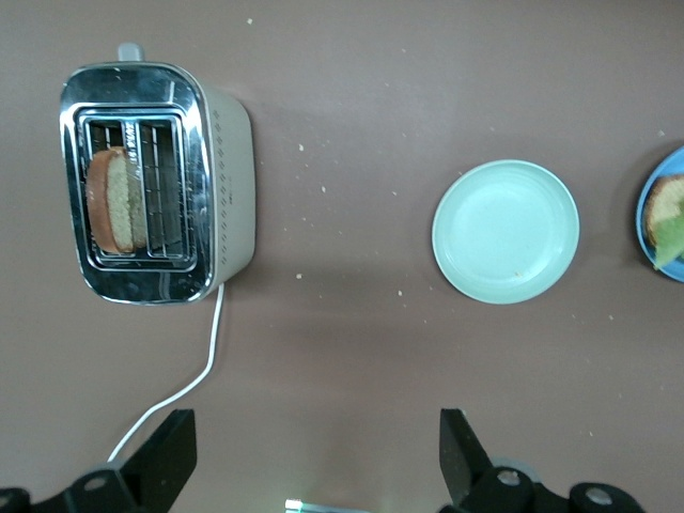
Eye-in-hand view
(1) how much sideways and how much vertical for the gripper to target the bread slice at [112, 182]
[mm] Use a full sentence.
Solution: Pointing the fingers straight at the bread slice at [112, 182] calls for a shift of 212 millimeters left and 117 millimeters up.
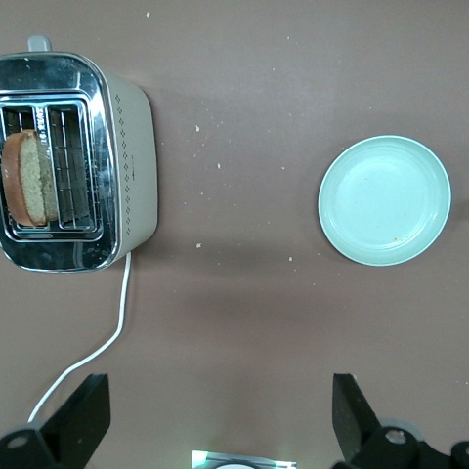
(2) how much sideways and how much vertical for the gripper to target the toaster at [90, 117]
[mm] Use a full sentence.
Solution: Pointing the fingers straight at the toaster at [90, 117] calls for a shift of 161 millimeters left and 172 millimeters up.
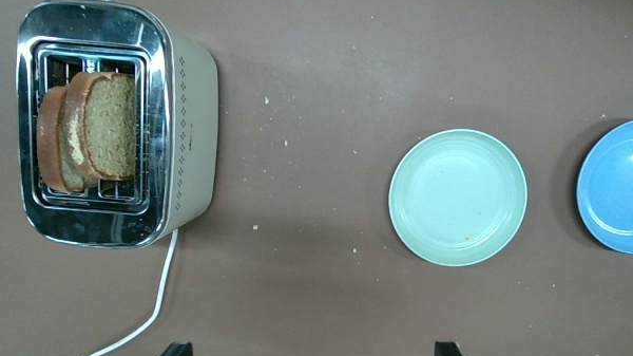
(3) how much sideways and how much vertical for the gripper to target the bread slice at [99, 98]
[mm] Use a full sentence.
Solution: Pointing the fingers straight at the bread slice at [99, 98] calls for a shift of 217 millimeters left and 133 millimeters up.
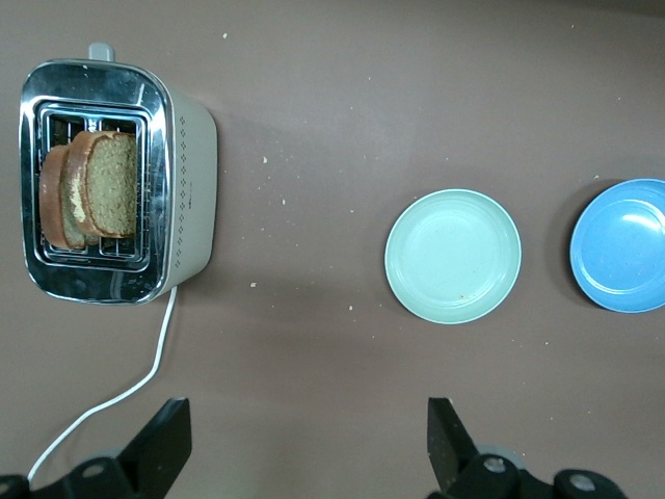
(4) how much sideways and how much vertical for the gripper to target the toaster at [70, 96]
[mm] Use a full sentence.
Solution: Pointing the fingers straight at the toaster at [70, 96] calls for a shift of 251 millimeters left and 196 millimeters up.
